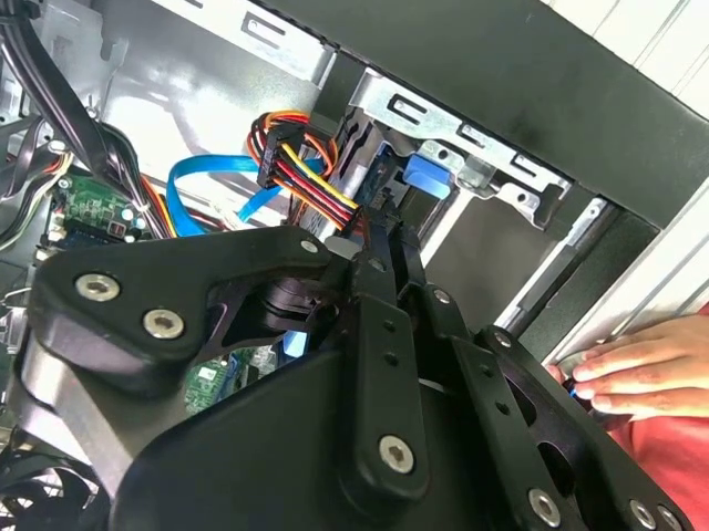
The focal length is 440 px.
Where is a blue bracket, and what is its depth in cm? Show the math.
Position in the image: (431, 174)
Edge pixels: (404, 166), (451, 186)
Size in pixels = √((451 − 404)² + (186 − 166)²) = 51 px
Real size ≈ 1.8 cm
Depth = focal length × real size ÷ size in pixels = 440 × 1.8 ÷ 51 = 15.5 cm
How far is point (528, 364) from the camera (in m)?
0.117
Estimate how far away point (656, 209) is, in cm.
15.4
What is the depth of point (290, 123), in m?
0.164
